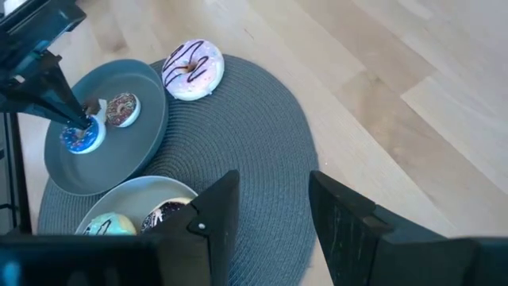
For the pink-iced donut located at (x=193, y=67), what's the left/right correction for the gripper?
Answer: left 8.6 centimetres
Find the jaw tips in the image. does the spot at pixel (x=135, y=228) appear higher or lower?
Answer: lower
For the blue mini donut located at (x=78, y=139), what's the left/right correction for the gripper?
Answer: left 21.8 centimetres
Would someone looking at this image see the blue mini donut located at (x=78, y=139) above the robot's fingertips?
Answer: yes
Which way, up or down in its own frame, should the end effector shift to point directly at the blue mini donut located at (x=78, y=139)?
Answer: down
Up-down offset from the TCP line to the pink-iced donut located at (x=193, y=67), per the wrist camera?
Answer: up 3.1 centimetres
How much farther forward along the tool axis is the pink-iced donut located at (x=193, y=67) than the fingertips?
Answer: 23.3 centimetres
